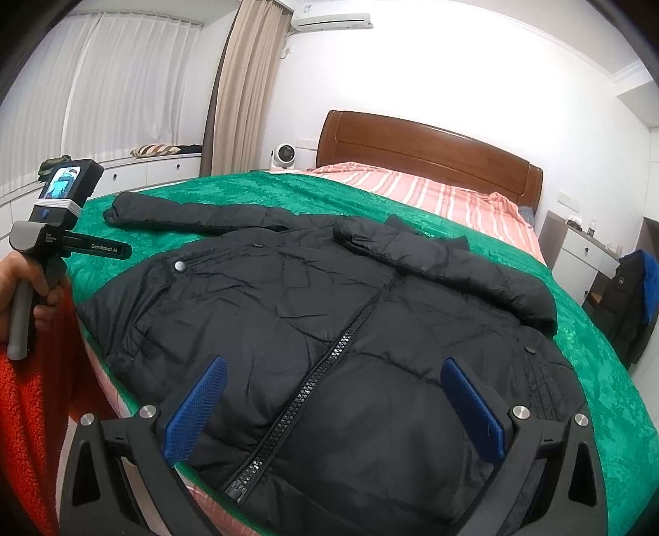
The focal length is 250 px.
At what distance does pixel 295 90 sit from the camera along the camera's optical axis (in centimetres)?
194.5

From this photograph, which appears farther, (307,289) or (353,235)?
(353,235)

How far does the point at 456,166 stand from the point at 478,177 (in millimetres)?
186

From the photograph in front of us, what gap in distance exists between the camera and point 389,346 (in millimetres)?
177

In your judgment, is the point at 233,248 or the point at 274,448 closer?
the point at 274,448

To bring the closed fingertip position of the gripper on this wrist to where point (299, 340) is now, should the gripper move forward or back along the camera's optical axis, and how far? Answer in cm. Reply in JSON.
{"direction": "forward", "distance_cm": 5.0}

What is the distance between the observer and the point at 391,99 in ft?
5.411

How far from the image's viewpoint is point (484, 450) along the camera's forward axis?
0.058 m

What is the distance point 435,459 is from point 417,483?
0.059 ft

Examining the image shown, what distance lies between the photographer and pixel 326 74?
177.1cm

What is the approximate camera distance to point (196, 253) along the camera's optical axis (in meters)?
0.248

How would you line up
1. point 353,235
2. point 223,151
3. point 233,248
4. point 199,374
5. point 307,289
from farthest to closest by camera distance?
point 223,151 → point 353,235 → point 233,248 → point 307,289 → point 199,374

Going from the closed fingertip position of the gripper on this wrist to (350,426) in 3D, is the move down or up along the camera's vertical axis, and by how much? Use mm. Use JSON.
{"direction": "down", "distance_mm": 46}

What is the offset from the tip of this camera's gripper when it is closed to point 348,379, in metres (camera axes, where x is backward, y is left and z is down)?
(-0.025, -0.009, 0.026)

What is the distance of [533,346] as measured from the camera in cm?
20.9

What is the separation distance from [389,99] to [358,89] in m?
0.300

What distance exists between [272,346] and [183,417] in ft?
0.356

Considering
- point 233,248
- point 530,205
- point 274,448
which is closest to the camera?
point 274,448

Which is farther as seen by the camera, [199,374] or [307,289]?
[307,289]

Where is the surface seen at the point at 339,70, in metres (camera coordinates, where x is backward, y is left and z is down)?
(-1.711, -0.060, -1.950)

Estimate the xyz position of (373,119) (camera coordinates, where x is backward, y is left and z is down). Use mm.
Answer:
(-1733, -333, -1332)

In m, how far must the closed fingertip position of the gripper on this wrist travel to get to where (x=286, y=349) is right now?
0.055

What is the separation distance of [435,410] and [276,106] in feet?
9.127

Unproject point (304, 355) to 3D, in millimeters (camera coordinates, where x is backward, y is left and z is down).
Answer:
(-170, 20, 51)

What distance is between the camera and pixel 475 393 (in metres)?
0.075

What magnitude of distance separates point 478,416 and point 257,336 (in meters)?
0.151

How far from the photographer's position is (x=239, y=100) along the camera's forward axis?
176.9cm
